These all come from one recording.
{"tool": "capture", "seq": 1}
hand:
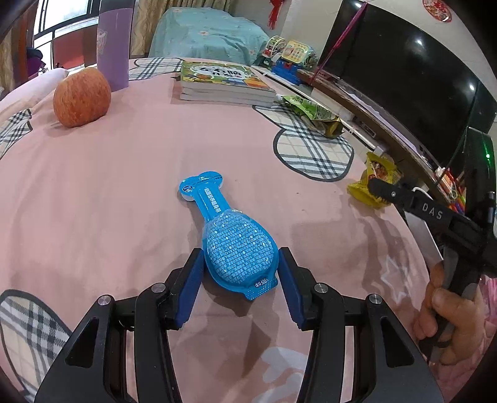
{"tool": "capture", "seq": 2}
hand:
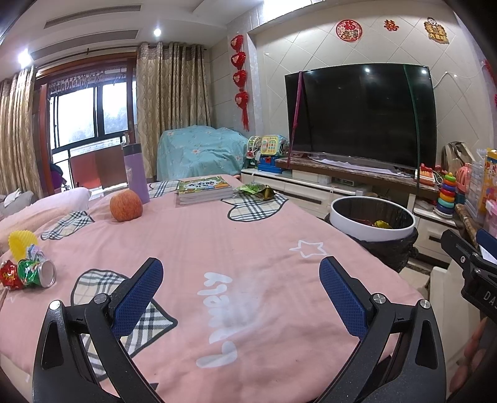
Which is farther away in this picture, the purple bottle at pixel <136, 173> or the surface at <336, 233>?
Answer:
The purple bottle at pixel <136, 173>.
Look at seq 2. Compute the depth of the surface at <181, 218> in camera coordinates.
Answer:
417 mm.
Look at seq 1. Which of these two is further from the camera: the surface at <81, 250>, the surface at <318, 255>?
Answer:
The surface at <318, 255>.
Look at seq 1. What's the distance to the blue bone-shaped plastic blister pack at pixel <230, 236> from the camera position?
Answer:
121 mm.
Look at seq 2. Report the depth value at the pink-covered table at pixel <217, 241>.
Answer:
315 mm.
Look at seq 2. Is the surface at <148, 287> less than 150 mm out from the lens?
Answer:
Yes.
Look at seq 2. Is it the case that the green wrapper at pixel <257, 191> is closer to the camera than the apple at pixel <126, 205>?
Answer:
No.
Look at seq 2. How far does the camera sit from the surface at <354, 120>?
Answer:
967 mm.
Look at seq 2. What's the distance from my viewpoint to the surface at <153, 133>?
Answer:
1980 mm.
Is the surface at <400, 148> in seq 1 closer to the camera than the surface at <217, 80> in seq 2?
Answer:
Yes.
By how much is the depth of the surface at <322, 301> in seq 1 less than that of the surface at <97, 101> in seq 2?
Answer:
2128 mm.
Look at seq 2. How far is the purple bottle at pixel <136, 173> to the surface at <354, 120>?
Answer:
1205 mm.
